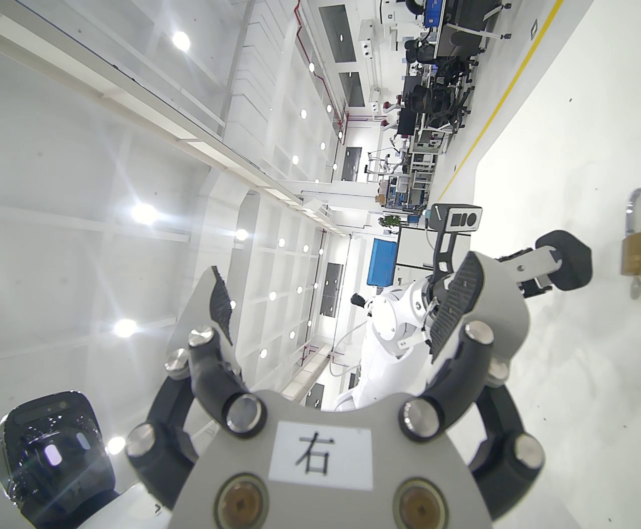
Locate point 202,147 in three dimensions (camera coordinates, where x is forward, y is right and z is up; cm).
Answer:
(324.2, -165.0, 142.7)

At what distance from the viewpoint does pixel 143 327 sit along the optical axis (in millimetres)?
3330

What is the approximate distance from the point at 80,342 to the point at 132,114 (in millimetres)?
2710

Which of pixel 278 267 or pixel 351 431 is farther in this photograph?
pixel 278 267

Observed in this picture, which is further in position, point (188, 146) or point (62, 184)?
point (188, 146)

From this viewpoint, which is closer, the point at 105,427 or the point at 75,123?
the point at 75,123

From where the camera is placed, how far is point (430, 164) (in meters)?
5.682

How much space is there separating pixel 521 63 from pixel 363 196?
4.301m

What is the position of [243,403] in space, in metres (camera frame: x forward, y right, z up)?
(0.065, -0.022, -0.043)

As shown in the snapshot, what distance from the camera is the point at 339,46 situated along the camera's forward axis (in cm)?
613.0

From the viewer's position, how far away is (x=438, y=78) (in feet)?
14.275

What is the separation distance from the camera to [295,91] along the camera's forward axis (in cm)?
572.1

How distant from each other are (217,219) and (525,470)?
459.6cm

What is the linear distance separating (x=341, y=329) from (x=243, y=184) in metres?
5.275

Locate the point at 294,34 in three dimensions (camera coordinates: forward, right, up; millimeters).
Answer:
(4930, -601, 4594)

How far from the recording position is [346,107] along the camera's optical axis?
772.2cm

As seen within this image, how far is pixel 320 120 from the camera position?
22.930 ft

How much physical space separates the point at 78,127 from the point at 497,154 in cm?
367.7

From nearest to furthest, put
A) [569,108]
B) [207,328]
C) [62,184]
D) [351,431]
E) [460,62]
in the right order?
1. [351,431]
2. [207,328]
3. [569,108]
4. [62,184]
5. [460,62]

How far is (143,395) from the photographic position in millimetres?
3490

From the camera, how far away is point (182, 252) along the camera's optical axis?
12.560 feet

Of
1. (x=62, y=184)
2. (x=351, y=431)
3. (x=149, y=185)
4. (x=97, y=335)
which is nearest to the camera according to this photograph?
(x=351, y=431)

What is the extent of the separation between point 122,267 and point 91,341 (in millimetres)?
951
